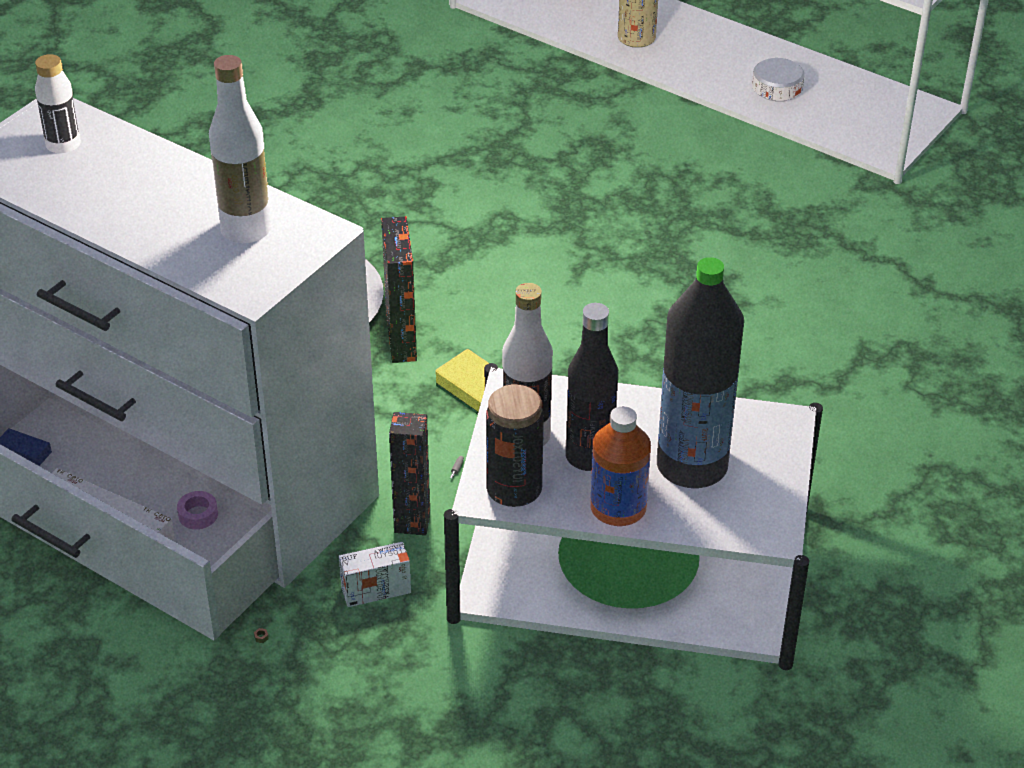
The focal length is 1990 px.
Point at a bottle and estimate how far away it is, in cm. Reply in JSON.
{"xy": [56, 106], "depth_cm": 241.0}
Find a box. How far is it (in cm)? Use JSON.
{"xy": [410, 473], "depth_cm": 252.4}
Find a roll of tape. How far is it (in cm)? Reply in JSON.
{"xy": [196, 501], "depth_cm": 261.7}
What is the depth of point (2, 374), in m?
2.669
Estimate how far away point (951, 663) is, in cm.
244.9
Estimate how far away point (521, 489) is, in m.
2.351
